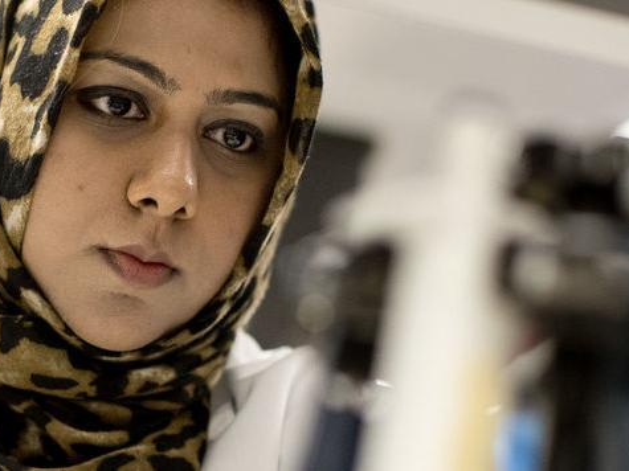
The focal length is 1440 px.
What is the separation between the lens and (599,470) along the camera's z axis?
2.30m

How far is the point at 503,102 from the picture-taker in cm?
333

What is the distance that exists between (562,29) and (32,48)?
1.82 metres

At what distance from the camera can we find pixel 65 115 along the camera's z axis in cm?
111

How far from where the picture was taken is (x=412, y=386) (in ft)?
3.32

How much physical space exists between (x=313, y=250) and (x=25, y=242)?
5.40 ft

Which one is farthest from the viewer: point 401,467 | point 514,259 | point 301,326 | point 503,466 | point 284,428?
point 301,326

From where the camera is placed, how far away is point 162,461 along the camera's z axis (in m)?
1.19

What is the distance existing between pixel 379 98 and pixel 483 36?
0.48 meters

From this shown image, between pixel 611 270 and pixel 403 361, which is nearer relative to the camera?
pixel 403 361

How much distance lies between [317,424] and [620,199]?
58cm

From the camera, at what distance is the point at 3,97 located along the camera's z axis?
3.76 ft

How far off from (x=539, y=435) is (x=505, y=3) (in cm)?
83

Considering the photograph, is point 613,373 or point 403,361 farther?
point 613,373

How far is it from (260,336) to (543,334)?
1.11 metres

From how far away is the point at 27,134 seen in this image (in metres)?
1.10

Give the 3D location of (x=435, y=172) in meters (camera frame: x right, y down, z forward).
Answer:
(0.10, -0.05, 1.21)

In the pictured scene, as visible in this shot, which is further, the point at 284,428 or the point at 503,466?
the point at 503,466

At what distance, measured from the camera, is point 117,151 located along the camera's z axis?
1.09 meters

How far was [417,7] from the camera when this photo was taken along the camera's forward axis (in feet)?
9.04

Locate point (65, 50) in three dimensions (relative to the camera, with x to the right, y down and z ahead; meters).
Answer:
(-0.19, -0.14, 1.08)

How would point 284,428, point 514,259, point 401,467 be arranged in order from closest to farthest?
point 401,467 → point 284,428 → point 514,259

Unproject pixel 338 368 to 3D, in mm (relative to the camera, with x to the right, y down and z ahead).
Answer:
(40, 230, 2523)
